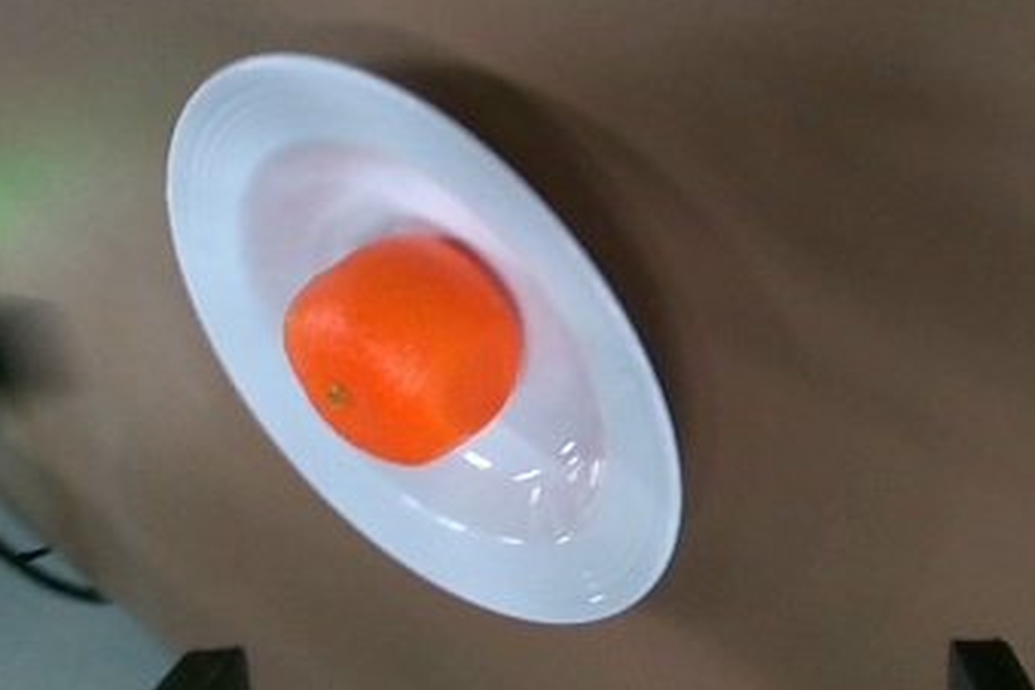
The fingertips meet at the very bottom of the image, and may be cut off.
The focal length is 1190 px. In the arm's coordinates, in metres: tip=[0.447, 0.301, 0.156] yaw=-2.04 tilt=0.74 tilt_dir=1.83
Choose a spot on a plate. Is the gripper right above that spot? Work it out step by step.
Plate: pixel (303, 157)
Going straight down, the gripper lands at: (1006, 173)
Offset right in the image ≈ -0.220 m
Offset up in the image ≈ -0.050 m
Image right, in the arm's axes = (cos(yaw), sin(yaw)) = (cos(-2.04), sin(-2.04)) = (-0.452, -0.892)
Image up, in the arm's axes = (-sin(yaw), cos(yaw)) = (0.892, -0.452)
Move = offset right * image right + offset up * image up = -0.220 * (-0.452, -0.892) + (-0.050) * (0.892, -0.452) = (0.055, 0.219) m
New position = tip + move = (0.447, 0.301) + (0.055, 0.219) = (0.502, 0.520) m
Distance to move = sqrt(0.055^2 + 0.219^2) = 0.226 m
Lined up (within 0.02 m)? 0.226 >= 0.02, so no
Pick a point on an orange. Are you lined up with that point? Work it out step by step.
Orange: pixel (401, 340)
Going straight down, the gripper lands at: (1006, 173)
Offset right in the image ≈ -0.161 m
Offset up in the image ≈ -0.086 m
Image right, in the arm's axes = (cos(yaw), sin(yaw)) = (cos(-2.04), sin(-2.04)) = (-0.452, -0.892)
Image up, in the arm's axes = (-sin(yaw), cos(yaw)) = (0.892, -0.452)
Move = offset right * image right + offset up * image up = -0.161 * (-0.452, -0.892) + (-0.086) * (0.892, -0.452) = (-0.004, 0.182) m
New position = tip + move = (0.447, 0.301) + (-0.004, 0.182) = (0.443, 0.483) m
Distance to move = sqrt((-0.004)^2 + 0.182^2) = 0.182 m
Lined up (within 0.02 m)? 0.182 >= 0.02, so no
